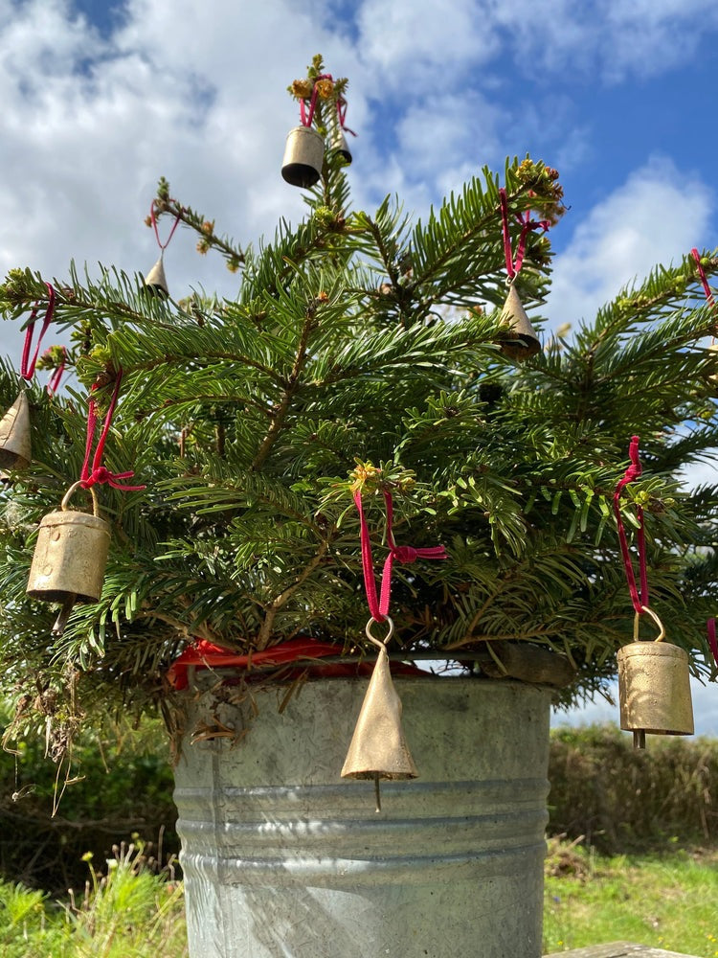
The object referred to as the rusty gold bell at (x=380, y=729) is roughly 9 cm long.
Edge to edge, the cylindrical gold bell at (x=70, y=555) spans 4 cm.
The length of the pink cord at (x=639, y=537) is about 9 cm.
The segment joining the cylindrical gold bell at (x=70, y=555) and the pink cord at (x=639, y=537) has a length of 29 cm.
